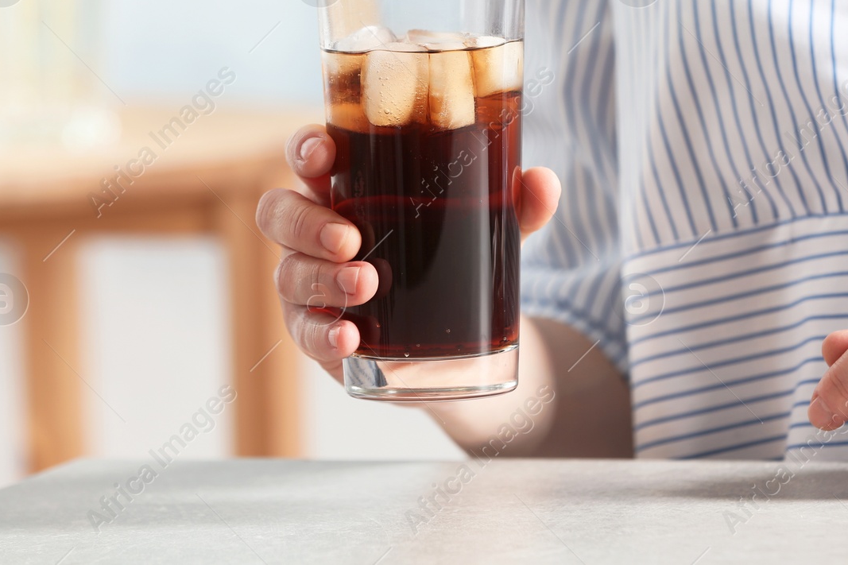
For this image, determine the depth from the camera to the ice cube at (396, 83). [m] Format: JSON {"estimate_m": 0.59}
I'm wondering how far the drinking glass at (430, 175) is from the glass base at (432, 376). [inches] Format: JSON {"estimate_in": 3}
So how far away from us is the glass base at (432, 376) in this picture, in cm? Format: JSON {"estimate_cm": 60}
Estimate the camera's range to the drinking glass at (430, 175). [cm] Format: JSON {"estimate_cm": 60}
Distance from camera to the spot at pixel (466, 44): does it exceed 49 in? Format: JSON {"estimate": false}
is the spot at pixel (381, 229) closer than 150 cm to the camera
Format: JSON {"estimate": true}
